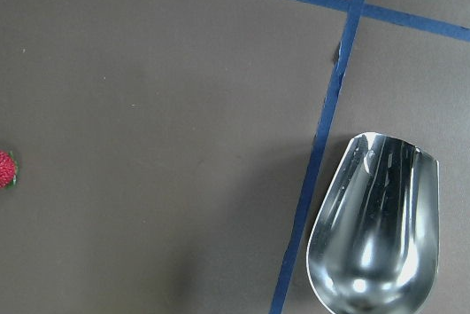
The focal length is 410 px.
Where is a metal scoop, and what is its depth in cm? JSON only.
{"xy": [372, 252], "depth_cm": 30.6}
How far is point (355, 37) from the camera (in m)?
0.327
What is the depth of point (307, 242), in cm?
34.1
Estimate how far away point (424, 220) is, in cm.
30.7
